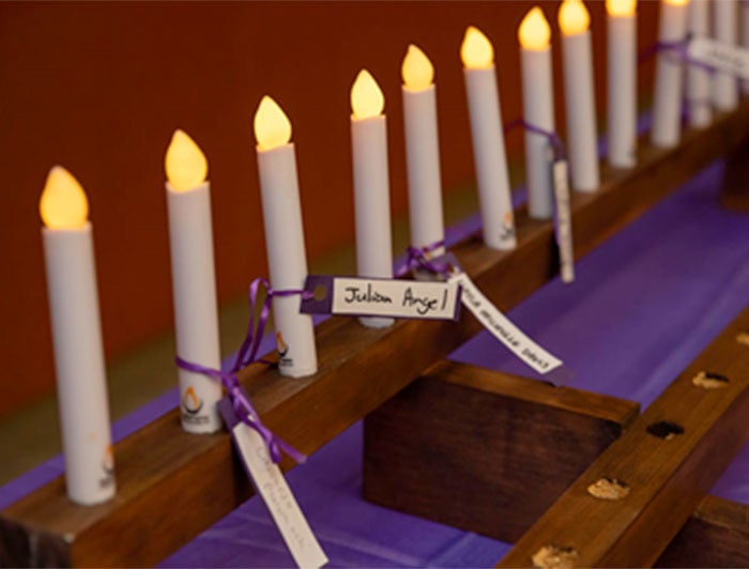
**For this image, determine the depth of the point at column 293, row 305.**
108.2 cm, roughly.

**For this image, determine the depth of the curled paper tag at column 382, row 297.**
112.7 cm, roughly.

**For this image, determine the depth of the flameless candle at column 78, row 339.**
93.8 cm, roughly.

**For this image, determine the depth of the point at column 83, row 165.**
155.4 cm, roughly.

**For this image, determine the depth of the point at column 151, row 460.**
101.2 cm, roughly.

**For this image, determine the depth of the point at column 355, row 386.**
112.5 cm, roughly.

